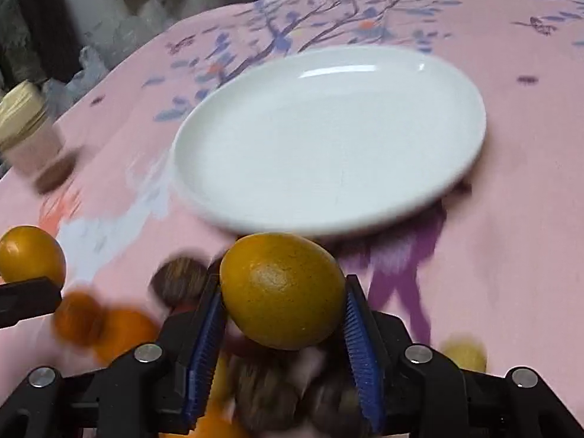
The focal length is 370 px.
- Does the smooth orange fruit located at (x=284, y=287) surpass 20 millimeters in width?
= yes
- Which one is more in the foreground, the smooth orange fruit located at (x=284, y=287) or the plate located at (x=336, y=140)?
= smooth orange fruit
